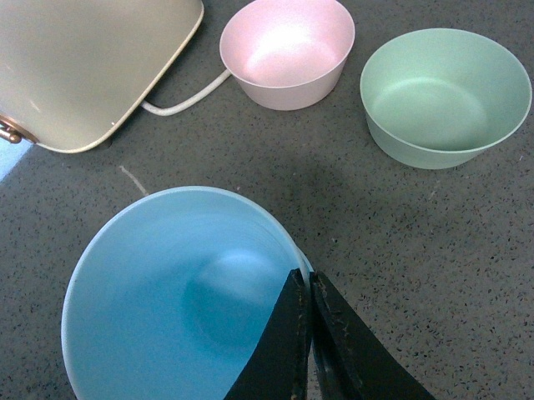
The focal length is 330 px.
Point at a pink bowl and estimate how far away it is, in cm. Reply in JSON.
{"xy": [286, 47], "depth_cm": 32.8}
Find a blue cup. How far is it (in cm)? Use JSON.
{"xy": [175, 287], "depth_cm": 15.6}
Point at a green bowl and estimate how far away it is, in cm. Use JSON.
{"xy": [445, 93], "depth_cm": 28.4}
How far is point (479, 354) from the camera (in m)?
0.211
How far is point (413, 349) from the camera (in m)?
0.218
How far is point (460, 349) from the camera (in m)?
0.214
